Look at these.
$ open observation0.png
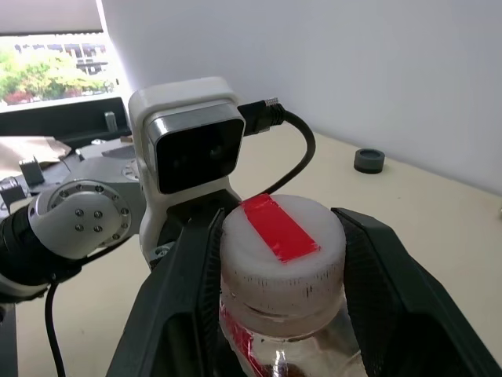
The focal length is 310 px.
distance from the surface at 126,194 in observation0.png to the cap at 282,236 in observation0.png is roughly 17.4 cm
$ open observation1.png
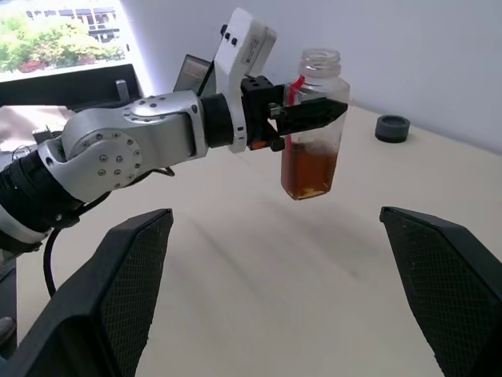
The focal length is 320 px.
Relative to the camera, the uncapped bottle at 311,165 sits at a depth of 33.6 cm.
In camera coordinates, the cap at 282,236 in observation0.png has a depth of 8.6 cm.
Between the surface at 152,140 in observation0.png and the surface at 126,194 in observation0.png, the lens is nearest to the surface at 152,140 in observation0.png.
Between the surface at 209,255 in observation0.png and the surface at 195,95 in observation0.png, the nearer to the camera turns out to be the surface at 209,255 in observation0.png.
